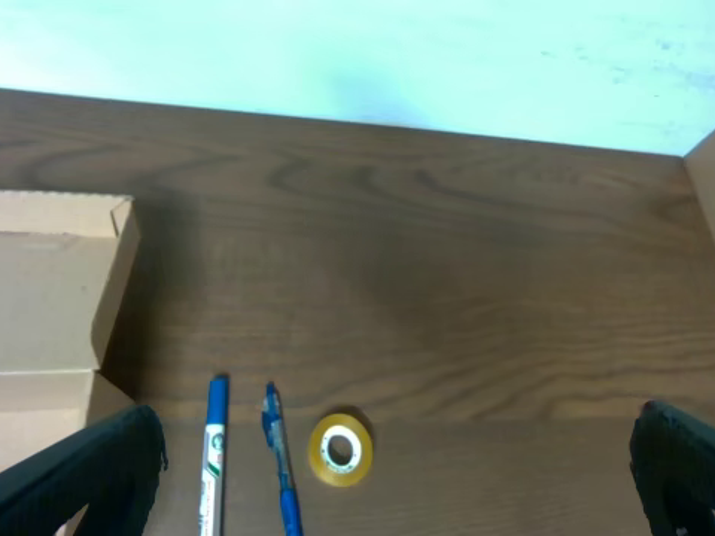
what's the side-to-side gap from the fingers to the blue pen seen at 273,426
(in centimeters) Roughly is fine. left 10 cm
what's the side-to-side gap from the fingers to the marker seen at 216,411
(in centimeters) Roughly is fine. left 15 cm
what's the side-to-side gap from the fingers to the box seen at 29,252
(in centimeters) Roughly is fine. left 29 cm
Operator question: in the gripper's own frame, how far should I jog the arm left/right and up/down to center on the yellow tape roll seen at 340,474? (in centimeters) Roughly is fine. left 5 cm, down 25 cm
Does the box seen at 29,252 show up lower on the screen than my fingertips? no
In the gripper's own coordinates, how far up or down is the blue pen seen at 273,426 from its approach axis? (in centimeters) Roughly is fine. down 23 cm
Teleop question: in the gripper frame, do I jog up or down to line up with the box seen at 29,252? down
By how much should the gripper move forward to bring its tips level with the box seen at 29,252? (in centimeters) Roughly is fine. 27 cm
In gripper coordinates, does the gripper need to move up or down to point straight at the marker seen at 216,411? down
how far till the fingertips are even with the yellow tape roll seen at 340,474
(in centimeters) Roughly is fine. 22 cm
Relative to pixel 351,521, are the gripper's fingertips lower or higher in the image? higher
